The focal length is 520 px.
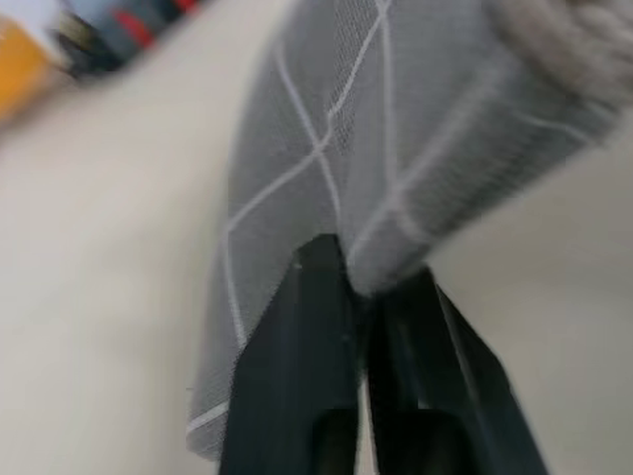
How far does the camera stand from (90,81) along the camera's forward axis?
48.6cm

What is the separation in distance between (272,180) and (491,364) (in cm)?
7.2

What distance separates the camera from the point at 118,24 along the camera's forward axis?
0.409m

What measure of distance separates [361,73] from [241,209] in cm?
5.2

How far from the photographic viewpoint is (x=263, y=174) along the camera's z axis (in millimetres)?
125

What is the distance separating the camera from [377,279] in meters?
0.070

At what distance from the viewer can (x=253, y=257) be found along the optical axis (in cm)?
12.2

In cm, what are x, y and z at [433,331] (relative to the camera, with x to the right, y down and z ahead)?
(1.4, 1.2, 6.5)

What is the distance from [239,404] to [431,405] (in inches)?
0.89

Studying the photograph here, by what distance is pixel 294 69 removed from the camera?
12.5 centimetres

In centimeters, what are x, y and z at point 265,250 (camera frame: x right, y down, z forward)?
(-1.2, 0.3, 11.9)

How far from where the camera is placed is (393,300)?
68mm

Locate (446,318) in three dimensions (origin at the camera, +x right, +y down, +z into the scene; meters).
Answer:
(0.016, 0.010, 0.066)

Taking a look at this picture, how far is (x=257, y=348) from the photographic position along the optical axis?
0.216 feet

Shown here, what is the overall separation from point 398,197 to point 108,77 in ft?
1.531

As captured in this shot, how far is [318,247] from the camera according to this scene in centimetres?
7.6
